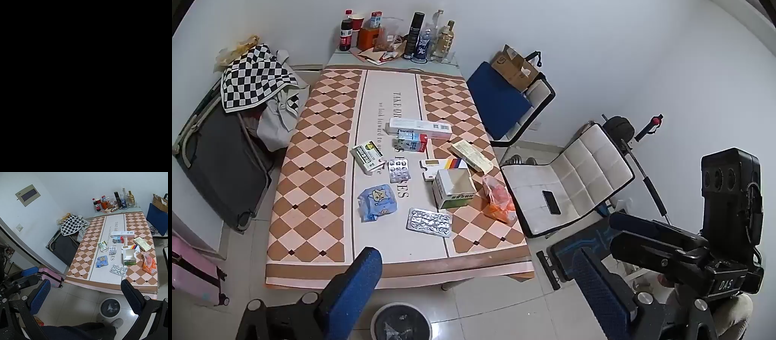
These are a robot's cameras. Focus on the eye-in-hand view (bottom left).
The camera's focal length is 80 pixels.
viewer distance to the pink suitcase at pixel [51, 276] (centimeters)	131.0
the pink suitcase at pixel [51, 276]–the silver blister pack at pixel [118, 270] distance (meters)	1.157
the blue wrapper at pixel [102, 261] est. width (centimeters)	8.8
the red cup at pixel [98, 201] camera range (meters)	1.057
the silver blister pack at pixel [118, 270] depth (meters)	0.514
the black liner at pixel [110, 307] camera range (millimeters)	837
